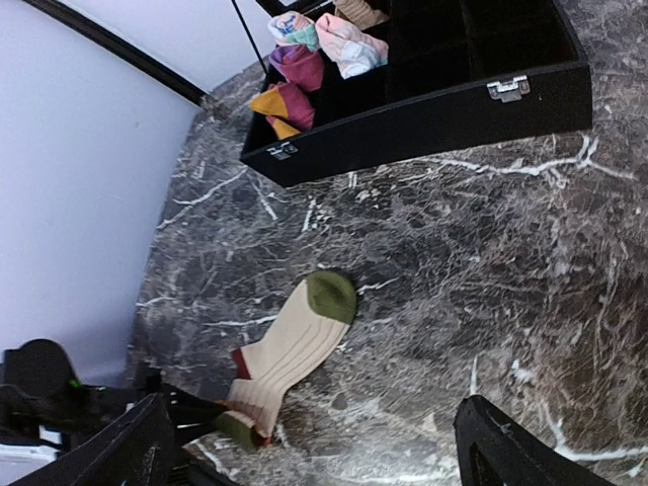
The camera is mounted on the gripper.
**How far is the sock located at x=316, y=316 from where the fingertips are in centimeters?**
23.6 cm from the fingertips.

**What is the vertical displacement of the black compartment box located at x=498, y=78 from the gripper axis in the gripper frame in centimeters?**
Nudge it 10.5 cm up.

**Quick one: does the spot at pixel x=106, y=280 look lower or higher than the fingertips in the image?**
In the image, the spot at pixel x=106, y=280 appears higher than the fingertips.

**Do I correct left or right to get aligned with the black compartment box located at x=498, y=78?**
Should be right.

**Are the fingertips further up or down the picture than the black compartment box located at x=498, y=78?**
The fingertips are further down in the picture.

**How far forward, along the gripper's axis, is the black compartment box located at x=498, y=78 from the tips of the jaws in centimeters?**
Still 17.0 cm.

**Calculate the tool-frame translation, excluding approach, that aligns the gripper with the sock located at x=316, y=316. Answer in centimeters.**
It's 0.1 cm right and 11.8 cm down in the gripper's frame.

